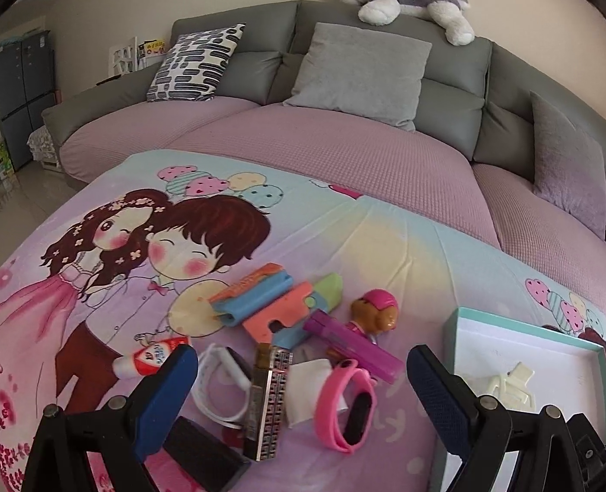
### Give me the depth of the point at [296, 413].
about 14.7 cm

### How far do you reckon the black box near [204, 458] is from the purple toy near [353, 352]?
about 12.4 cm

### In the actual world, the patterned bar near [269, 401] is how far from the glue tube near [150, 356]?
about 10.1 cm

### Say how far the white strap near [219, 382] is from the orange toy gun near [280, 317].
about 7.2 cm

### Answer this for the image: the point at [413, 240] closer to the camera than the glue tube near [150, 356]? Yes or no?
no

### What distance separates the black box near [204, 458] from the camera?
about 10.7 cm

